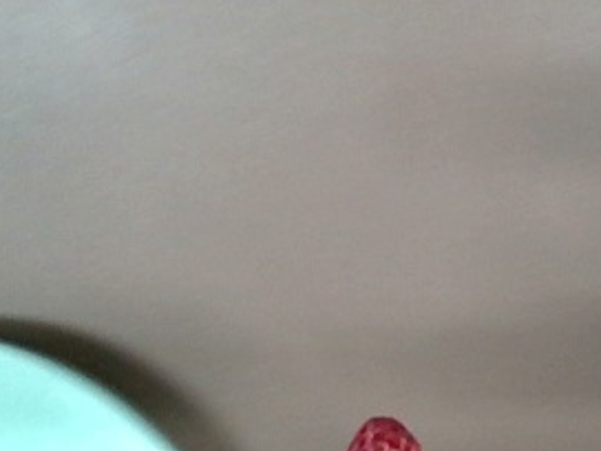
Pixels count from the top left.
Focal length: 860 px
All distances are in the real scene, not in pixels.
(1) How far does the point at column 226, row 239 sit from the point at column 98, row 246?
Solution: 1.7 inches.
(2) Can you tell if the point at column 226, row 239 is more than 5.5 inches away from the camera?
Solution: Yes.
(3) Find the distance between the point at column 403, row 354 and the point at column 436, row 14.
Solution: 4.5 inches.
